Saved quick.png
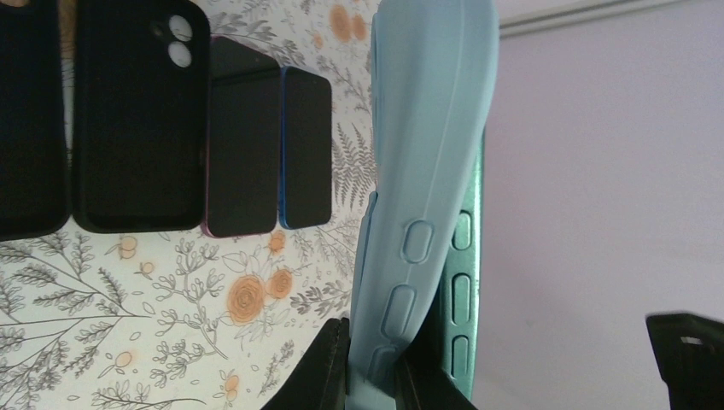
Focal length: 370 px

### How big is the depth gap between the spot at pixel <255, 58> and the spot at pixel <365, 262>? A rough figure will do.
9 in

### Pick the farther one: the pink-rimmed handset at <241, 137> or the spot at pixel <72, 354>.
The pink-rimmed handset at <241, 137>

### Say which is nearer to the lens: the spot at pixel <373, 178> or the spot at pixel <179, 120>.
The spot at pixel <179, 120>

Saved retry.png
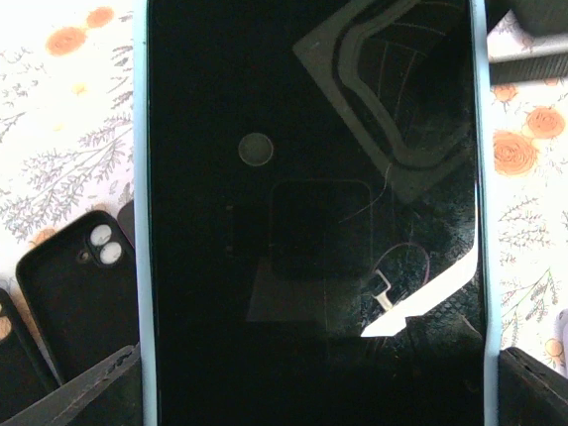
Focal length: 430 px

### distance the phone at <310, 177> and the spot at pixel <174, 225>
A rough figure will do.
1 in

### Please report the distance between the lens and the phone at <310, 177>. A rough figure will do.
3 in

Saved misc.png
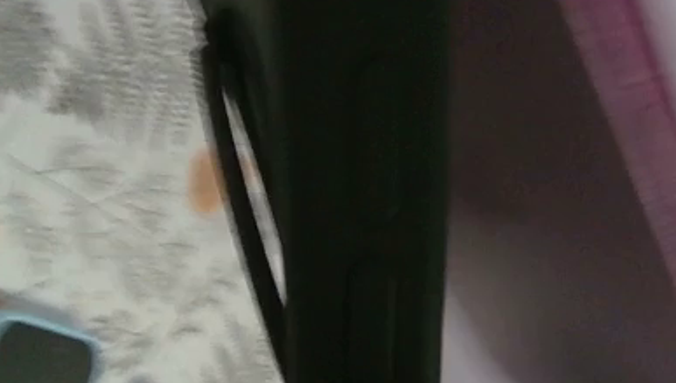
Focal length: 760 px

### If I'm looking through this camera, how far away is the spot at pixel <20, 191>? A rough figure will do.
12 in

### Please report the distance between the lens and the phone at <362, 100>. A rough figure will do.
2 in

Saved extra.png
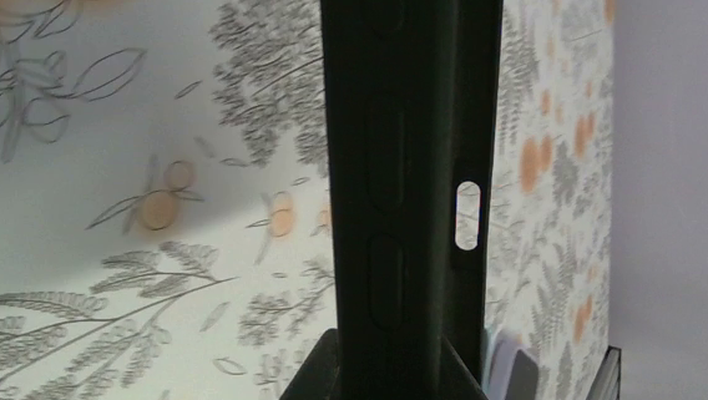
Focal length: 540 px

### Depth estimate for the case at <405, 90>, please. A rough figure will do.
2 in

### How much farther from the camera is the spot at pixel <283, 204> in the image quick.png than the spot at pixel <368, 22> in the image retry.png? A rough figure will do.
9 in

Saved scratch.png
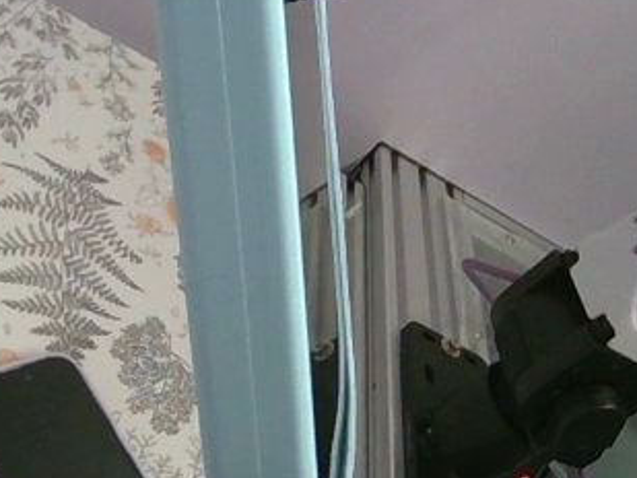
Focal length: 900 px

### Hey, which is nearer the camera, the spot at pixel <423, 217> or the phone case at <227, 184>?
The phone case at <227, 184>

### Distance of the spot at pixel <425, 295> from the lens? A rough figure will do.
27 in

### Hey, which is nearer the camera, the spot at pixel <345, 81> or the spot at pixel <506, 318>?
The spot at pixel <506, 318>

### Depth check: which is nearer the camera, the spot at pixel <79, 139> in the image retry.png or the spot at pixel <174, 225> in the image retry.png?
The spot at pixel <174, 225> in the image retry.png

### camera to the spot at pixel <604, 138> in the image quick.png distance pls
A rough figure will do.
26 in

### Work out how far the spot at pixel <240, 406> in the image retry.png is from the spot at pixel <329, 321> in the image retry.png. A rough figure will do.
1 in

